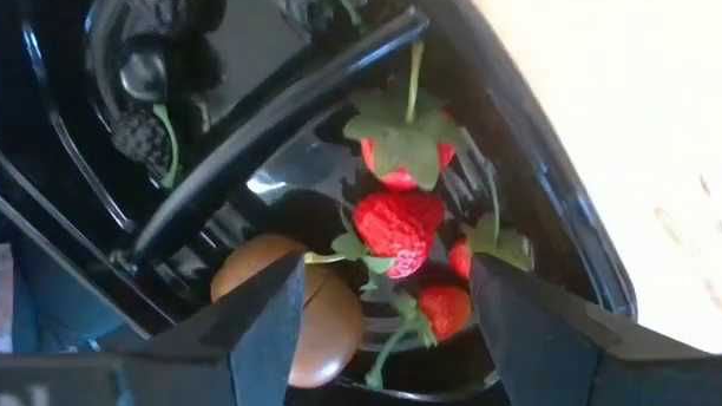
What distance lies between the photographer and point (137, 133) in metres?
0.143

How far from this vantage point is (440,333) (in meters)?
0.154

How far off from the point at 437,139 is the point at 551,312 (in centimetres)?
6.4

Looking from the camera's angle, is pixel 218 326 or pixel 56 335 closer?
pixel 218 326

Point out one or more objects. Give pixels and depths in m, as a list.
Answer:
- brown kiwi [334, 327]: 0.144 m

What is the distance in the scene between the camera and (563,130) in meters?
0.134

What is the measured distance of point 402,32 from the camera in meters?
0.098

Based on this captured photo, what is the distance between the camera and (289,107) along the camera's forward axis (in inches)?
4.54

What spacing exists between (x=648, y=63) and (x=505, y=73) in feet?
0.222

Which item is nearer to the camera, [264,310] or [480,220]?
[264,310]

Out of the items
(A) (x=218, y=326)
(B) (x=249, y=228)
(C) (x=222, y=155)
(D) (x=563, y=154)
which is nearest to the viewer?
(A) (x=218, y=326)

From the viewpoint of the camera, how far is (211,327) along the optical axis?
0.064m

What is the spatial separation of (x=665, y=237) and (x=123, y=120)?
207 millimetres

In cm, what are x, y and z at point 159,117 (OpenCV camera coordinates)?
(-7.4, -3.1, 14.1)

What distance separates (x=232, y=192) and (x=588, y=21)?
5.61 inches

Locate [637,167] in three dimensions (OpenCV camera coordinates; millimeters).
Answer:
(97, -13, 134)

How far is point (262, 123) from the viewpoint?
0.117 meters

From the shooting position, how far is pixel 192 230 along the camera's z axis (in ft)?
0.530
